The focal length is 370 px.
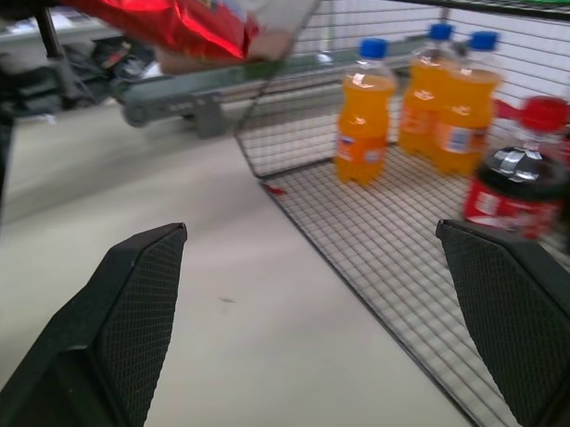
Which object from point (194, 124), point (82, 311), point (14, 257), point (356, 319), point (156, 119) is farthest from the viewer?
point (194, 124)

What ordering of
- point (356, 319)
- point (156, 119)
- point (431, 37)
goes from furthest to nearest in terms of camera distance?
1. point (156, 119)
2. point (431, 37)
3. point (356, 319)

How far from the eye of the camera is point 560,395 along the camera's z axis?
62 mm

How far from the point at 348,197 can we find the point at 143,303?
371mm

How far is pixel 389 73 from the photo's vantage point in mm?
379

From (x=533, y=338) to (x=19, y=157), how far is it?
63.1 cm

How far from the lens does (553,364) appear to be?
6.1cm

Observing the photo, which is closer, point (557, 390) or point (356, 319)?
point (557, 390)

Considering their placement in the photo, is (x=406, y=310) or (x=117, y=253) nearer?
(x=117, y=253)

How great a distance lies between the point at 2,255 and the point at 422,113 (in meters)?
0.493

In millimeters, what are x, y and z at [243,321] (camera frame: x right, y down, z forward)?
(-33, 86, 289)

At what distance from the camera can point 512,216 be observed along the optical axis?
10.28 inches

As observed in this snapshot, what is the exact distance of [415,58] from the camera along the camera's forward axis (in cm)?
45.1

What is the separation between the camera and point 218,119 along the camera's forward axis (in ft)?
1.791

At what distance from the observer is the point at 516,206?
0.257 metres

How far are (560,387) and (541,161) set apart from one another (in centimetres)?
23.5

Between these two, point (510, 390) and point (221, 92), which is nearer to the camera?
point (510, 390)

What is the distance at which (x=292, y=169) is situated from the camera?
0.471m

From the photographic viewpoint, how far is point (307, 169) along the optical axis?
1.561 ft

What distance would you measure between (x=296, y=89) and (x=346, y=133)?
0.226 m

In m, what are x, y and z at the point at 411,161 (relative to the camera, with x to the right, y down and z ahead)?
(0.168, -0.069, 0.485)

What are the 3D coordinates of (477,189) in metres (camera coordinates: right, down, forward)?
(0.144, -0.018, 0.274)

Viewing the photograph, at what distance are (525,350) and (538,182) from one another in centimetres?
22.6
